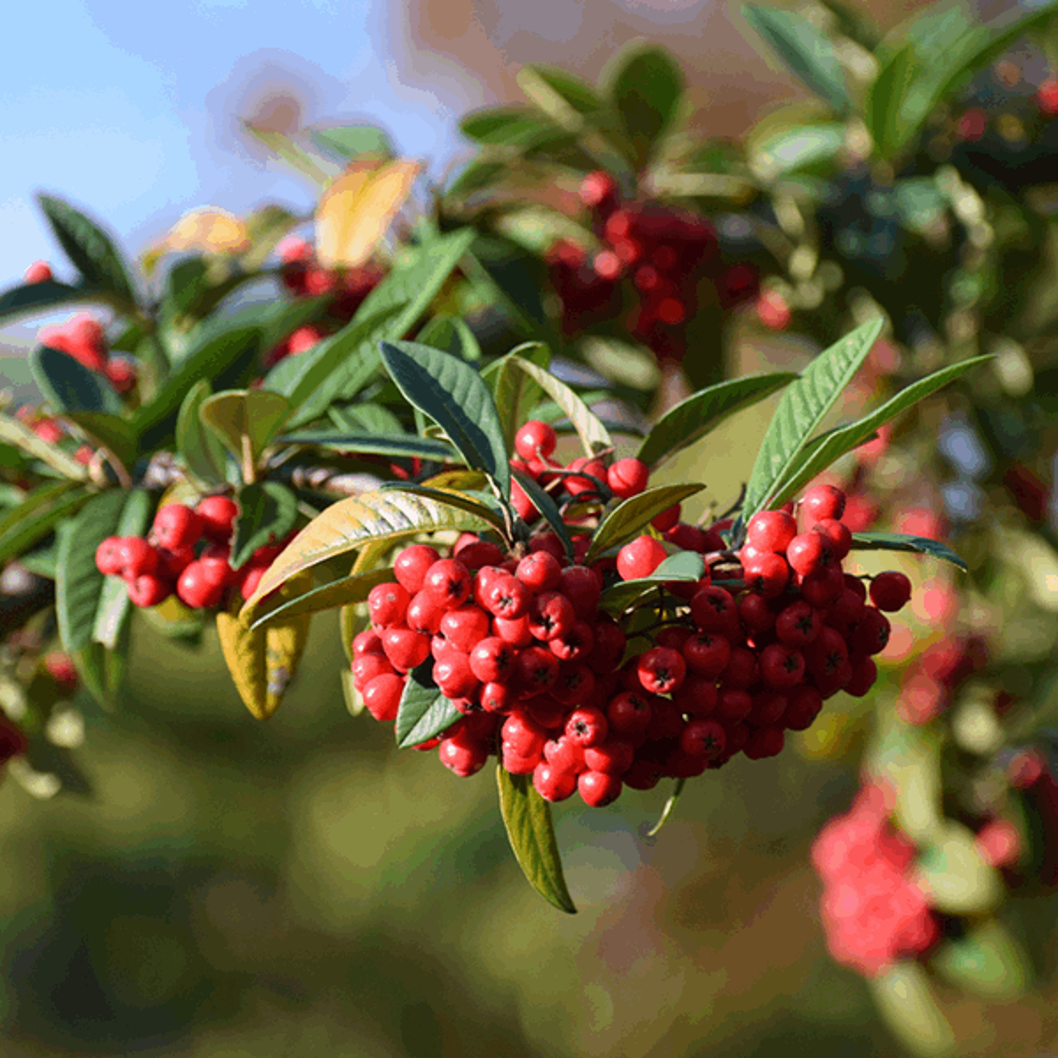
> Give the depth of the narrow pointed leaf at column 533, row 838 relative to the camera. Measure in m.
approximately 0.271 m
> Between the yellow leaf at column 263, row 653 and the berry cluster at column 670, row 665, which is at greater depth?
the yellow leaf
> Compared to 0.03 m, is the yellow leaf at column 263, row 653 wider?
no
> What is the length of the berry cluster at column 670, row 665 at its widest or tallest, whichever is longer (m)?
approximately 0.095 m
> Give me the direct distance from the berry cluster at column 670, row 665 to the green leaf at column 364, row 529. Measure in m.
approximately 0.058 m
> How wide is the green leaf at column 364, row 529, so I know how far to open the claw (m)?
approximately 0.013 m
